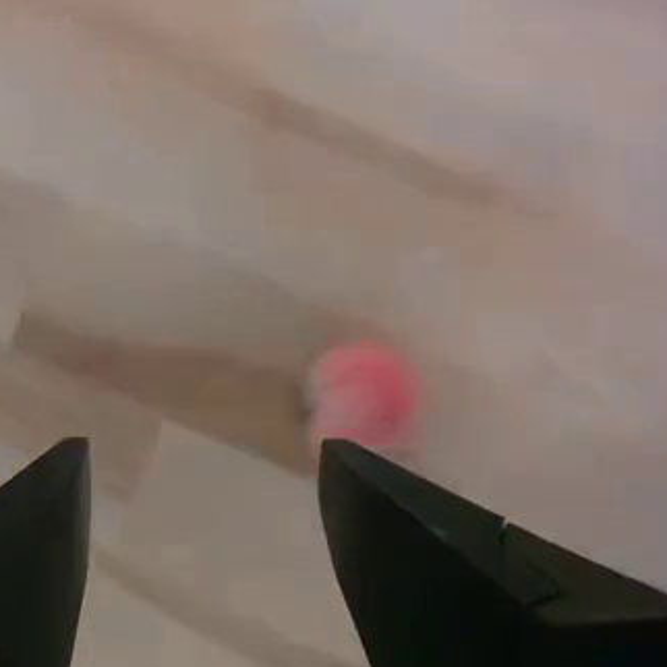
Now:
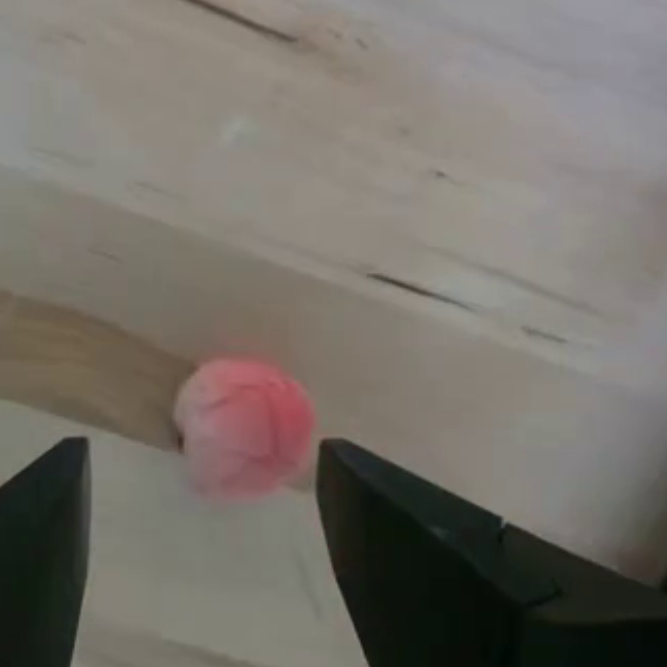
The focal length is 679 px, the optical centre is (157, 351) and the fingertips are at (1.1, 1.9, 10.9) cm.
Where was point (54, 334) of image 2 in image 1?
[260, 393]
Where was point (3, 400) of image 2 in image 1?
[218, 442]
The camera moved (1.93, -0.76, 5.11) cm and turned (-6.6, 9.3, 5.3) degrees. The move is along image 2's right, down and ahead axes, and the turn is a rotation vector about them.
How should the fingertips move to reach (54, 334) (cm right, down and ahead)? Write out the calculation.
Same point in image 1: (260, 393)
Lens distortion: small
Without the rotation = (260, 393) rotated by (6.6, -9.3, -5.3) degrees = (149, 310)
Disparity in x = 149 - 54 = 95 px
Pixels from centre = 149 - 157 = -8 px
Depth = (focal length * move right - pixels from centre * move ahead) / disparity = (679 * 1.93 - (-8) * 5.11) / 95 = (1310.47 - (-40.88)) / 95 = 1351.35 / 95 = 14.2 cm
Right of the camera = (x - centre x) * depth / focal length = (54 - 157) * 14.2 / 679 = -2.2 cm
Down from the camera = (y - centre y) * depth / focal length = (334 - 351) * 14.2 / 679 = -0.4 cm
Offset = (right, down, depth) - fingertips = (-2.2, -0.4, 14.2) - (1.1, 1.9, 10.9) = (-3.3, -2.3, 3.3) cm
Between the fingers? no
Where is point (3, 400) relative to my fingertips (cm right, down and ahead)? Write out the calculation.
Same point in image 1: (218, 442)
Lens distortion: small
Without the rotation = (218, 442) rotated by (6.6, -9.3, -5.3) degrees = (112, 362)
Disparity in x = 112 - 3 = 109 px
Pixels from centre = 112 - 157 = -45 px
Depth = (focal length * move right - pixels from centre * move ahead) / disparity = (679 * 1.93 - (-45) * 5.11) / 109 = (1310.47 - (-229.95)) / 109 = 1540.42 / 109 = 14.1 cm
Right of the camera = (x - centre x) * depth / focal length = (3 - 157) * 14.1 / 679 = -3.2 cm
Down from the camera = (y - centre y) * depth / focal length = (400 - 351) * 14.1 / 679 = 1.0 cm
Offset = (right, down, depth) - fingertips = (-3.2, 1.0, 14.1) - (1.1, 1.9, 10.9) = (-4.3, -0.9, 3.2) cm
Between the fingers? no
